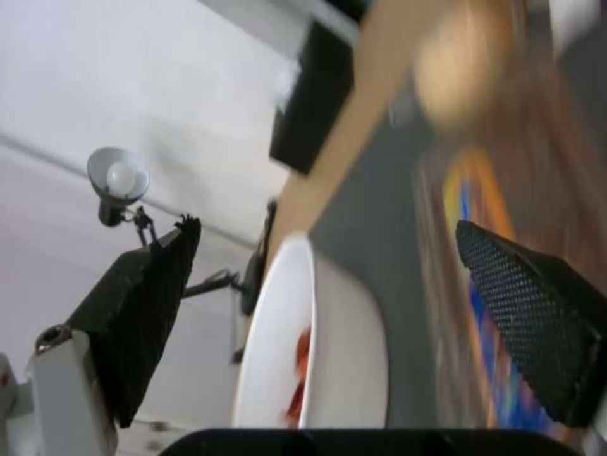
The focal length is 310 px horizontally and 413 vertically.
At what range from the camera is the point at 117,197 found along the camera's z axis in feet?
2.27

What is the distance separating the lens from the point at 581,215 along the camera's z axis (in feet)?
0.60

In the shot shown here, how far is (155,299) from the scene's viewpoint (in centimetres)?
9.1

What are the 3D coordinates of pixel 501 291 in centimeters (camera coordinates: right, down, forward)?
(6.2, 1.6, 9.4)

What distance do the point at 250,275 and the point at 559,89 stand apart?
2.294 feet

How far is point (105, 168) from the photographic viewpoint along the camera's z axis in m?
0.69

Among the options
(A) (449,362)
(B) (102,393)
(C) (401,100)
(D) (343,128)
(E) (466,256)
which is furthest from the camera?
(D) (343,128)

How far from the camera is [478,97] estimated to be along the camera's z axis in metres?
0.24

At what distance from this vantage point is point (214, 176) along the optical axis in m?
0.89

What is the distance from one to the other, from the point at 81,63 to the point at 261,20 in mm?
417

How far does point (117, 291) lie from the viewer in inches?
3.18

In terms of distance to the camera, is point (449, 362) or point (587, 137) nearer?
point (587, 137)

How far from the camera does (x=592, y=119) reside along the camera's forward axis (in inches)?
7.48

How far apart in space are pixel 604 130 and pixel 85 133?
1.00 metres

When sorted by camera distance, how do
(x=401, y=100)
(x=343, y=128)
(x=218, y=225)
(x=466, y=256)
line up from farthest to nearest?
(x=218, y=225), (x=343, y=128), (x=401, y=100), (x=466, y=256)

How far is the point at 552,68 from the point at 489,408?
187 millimetres

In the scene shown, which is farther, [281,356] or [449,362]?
[281,356]

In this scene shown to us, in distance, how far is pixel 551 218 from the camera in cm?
19.7

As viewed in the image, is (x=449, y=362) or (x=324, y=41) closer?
(x=449, y=362)

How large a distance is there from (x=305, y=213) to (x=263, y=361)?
0.882ft

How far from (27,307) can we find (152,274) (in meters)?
1.17

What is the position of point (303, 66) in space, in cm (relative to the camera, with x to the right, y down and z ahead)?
(0.1, -22.2, 58.5)

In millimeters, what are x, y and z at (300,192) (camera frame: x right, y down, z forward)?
(-4, -50, 693)
